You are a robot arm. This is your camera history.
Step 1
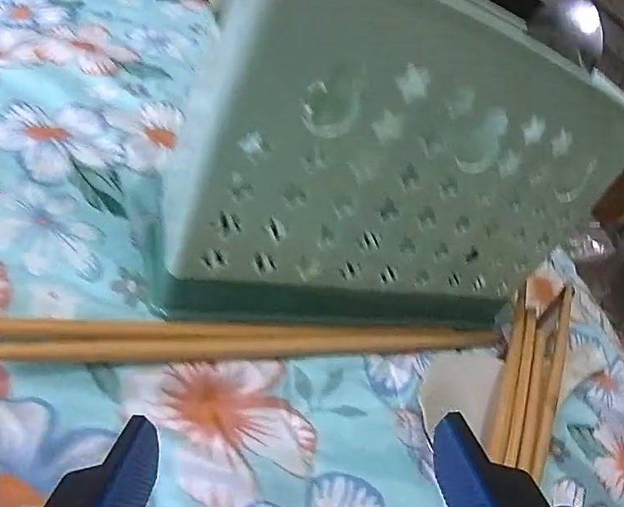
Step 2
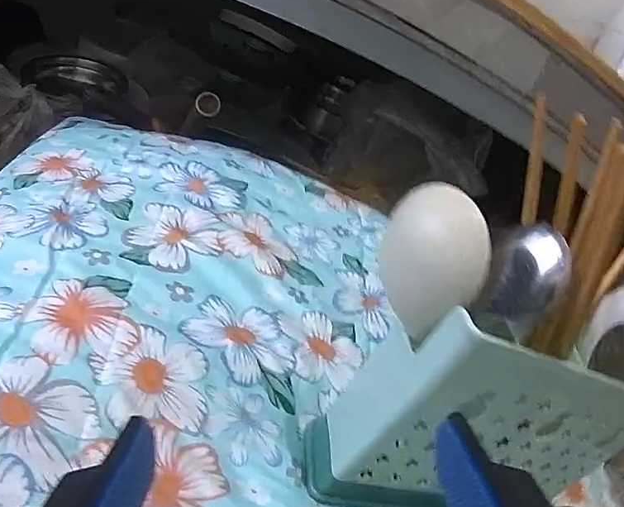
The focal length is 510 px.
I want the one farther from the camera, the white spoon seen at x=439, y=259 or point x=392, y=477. point x=392, y=477
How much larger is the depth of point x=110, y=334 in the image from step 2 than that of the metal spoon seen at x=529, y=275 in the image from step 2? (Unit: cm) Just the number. 5.5
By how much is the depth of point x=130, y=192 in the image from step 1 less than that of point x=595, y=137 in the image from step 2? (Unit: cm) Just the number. 27.3
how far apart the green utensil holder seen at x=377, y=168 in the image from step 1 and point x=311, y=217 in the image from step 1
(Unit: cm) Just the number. 2.8
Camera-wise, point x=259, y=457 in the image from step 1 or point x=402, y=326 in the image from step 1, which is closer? point x=259, y=457 in the image from step 1
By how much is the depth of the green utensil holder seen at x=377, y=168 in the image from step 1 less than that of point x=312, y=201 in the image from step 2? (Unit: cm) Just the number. 30.7
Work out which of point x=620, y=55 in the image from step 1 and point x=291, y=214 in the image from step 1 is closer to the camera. point x=291, y=214 in the image from step 1
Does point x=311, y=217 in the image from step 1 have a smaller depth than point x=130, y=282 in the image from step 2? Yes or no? Yes
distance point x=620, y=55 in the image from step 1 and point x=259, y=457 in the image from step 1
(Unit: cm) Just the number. 72.5
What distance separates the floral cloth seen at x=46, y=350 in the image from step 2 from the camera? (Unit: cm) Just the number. 22.0
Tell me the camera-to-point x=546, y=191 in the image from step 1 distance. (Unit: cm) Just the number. 19.3
